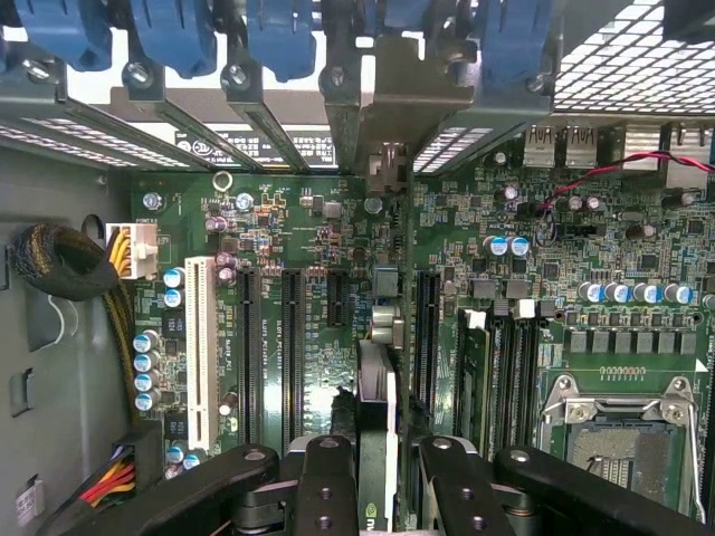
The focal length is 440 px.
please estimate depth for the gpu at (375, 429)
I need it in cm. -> 12.2 cm
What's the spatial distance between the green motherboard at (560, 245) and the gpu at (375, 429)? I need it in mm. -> 133 mm
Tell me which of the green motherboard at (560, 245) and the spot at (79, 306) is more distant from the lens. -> the green motherboard at (560, 245)
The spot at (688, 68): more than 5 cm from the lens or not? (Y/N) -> Y
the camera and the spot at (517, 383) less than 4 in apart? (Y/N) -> N
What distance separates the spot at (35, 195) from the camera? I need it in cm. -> 14.9 cm
